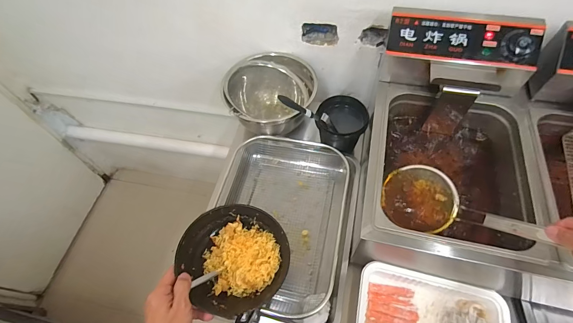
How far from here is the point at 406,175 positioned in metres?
0.612

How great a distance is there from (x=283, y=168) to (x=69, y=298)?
4.957 feet

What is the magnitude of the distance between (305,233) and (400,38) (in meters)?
0.442

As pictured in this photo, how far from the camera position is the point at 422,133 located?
25.94 inches

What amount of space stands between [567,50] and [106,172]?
186.8 cm

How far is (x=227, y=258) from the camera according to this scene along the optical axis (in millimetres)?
528

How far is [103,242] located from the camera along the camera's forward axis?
1.617 metres

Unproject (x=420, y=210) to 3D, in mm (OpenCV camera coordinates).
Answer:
(251, 92, 571)

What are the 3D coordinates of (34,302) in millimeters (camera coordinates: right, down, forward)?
(-1057, 592, 1277)

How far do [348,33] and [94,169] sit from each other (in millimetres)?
1466

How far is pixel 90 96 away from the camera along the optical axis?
51.25 inches

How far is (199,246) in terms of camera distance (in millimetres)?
536

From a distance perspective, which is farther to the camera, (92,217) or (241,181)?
(92,217)

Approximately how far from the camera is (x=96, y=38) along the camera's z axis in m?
1.078

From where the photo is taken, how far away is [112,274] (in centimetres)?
163.3

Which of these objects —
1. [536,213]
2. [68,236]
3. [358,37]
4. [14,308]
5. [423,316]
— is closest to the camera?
[536,213]

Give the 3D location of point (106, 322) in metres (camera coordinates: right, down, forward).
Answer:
(-0.944, 0.847, 1.597)

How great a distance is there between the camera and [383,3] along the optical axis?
64.9cm

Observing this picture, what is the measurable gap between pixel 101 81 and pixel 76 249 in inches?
35.23

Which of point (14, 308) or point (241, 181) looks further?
point (14, 308)

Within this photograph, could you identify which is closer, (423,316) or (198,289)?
(198,289)

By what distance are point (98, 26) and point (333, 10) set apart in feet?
2.755

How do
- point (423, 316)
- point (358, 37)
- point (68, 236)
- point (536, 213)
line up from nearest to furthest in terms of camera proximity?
point (536, 213) → point (423, 316) → point (358, 37) → point (68, 236)
